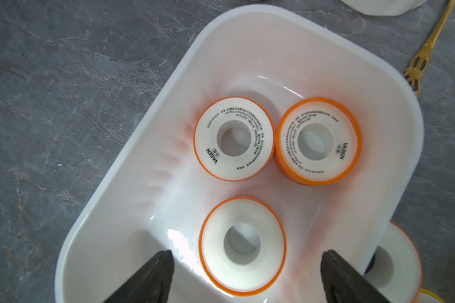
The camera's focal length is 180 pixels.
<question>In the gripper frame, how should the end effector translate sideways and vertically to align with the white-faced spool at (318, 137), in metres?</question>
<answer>0.064 meters right / 0.031 meters up</answer>
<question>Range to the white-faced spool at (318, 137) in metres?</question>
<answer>0.163 meters</answer>
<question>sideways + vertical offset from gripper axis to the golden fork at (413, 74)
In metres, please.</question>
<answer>0.165 meters right / 0.078 meters up</answer>
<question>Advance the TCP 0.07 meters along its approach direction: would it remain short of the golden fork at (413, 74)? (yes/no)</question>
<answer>yes</answer>
